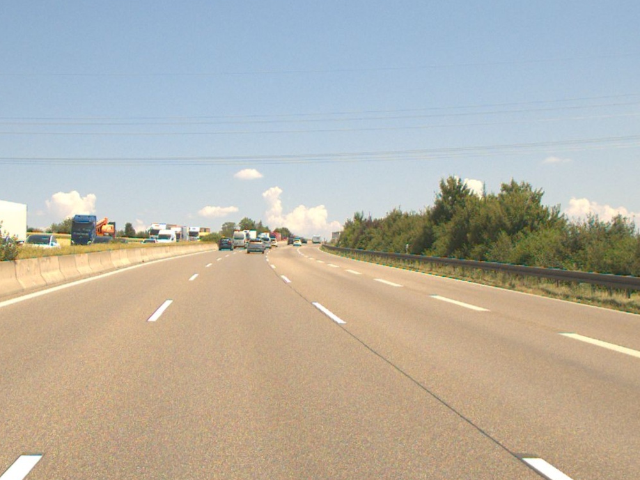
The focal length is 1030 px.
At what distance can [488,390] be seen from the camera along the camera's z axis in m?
11.2

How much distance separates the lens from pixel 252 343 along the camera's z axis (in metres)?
15.6

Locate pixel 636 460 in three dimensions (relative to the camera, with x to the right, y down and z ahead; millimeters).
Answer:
(2304, 1537, 7753)

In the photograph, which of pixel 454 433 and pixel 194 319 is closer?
pixel 454 433

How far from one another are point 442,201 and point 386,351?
203ft

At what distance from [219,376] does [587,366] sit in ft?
16.3

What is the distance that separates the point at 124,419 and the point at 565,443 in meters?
3.62

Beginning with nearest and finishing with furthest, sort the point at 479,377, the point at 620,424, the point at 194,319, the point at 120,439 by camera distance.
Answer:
the point at 120,439, the point at 620,424, the point at 479,377, the point at 194,319

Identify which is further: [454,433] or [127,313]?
[127,313]

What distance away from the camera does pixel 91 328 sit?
17.5 metres

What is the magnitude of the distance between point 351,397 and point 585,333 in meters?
9.72

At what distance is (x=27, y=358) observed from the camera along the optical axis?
1290 centimetres

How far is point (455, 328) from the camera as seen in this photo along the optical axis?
1906 centimetres

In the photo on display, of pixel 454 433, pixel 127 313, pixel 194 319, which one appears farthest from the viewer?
pixel 127 313

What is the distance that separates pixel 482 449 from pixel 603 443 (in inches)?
40.7

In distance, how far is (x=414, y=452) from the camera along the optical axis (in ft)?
25.4

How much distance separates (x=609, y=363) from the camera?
14061 millimetres

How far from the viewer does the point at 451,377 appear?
39.9 ft

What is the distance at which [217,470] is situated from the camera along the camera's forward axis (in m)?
6.95

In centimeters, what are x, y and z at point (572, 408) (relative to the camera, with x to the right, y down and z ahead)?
(246, 157, 1031)

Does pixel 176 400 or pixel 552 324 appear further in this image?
pixel 552 324

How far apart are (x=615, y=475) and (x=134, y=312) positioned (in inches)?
595

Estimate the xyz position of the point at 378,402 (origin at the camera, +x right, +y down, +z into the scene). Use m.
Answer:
(0.56, 1.50, 10.06)
